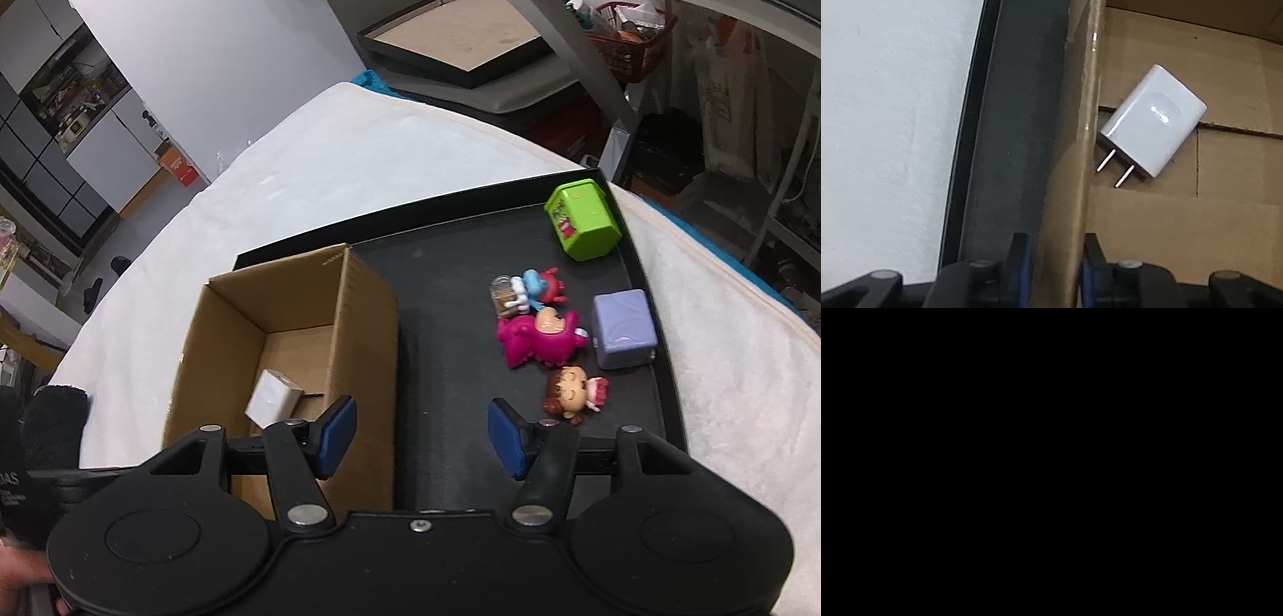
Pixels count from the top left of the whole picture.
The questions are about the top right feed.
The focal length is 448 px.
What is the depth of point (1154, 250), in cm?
20.2
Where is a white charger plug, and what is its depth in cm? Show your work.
Position in the image: (1151, 118)
Edge pixels: (1117, 108), (1174, 154)
Size in pixels = sqrt((1174 - 1117)^2 + (154 - 108)^2) = 73 px
Real size ≈ 3.5 cm
Depth = focal length * real size / size in pixels = 448 * 3.5 / 73 = 21.5 cm
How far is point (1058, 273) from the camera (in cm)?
12.7
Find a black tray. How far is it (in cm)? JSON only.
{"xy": [996, 109], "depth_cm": 23.5}
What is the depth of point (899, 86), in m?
0.240
